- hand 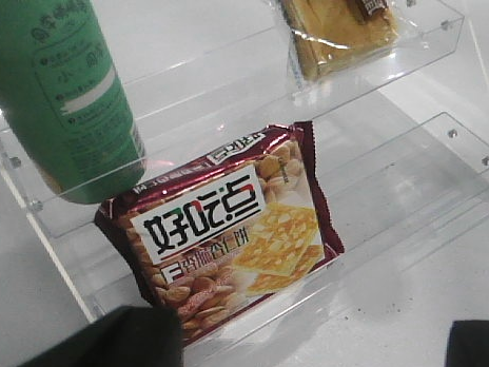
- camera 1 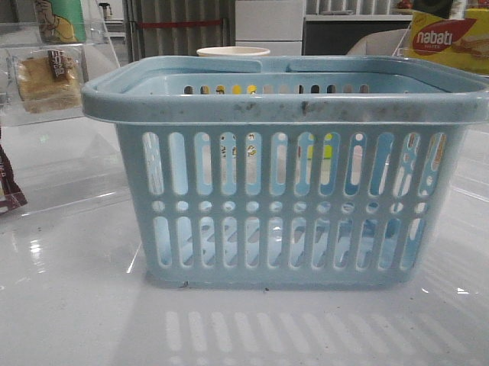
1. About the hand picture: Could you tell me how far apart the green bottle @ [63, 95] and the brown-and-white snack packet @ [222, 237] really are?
4.7 inches
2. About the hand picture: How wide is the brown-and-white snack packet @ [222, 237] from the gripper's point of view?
5.3 inches
